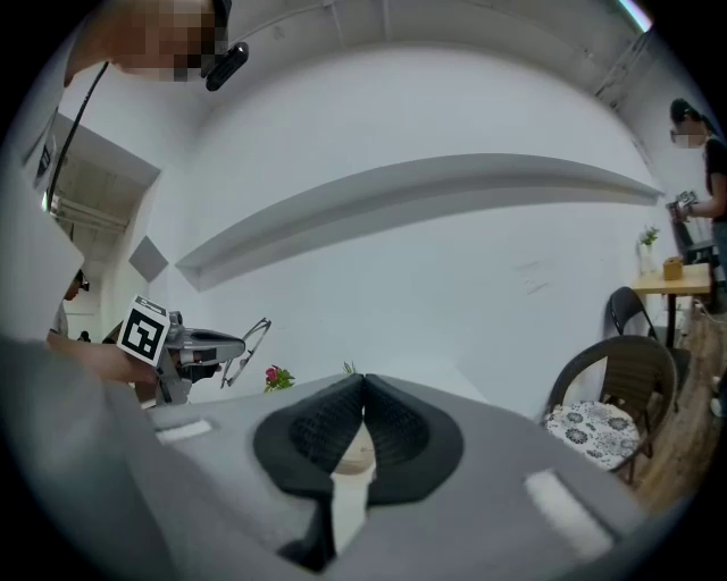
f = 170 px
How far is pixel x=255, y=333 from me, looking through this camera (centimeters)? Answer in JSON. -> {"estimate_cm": 70.4}
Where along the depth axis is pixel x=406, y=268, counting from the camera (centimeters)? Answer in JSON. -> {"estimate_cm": 62.7}
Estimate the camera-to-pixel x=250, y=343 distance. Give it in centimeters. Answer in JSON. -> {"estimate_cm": 70.5}
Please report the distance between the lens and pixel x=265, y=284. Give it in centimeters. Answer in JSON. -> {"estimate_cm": 70.9}
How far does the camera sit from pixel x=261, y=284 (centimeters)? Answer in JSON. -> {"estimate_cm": 71.2}
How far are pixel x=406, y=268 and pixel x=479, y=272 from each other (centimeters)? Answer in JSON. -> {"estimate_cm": 29.1}
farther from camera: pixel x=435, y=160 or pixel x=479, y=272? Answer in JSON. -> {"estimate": "pixel x=479, y=272"}
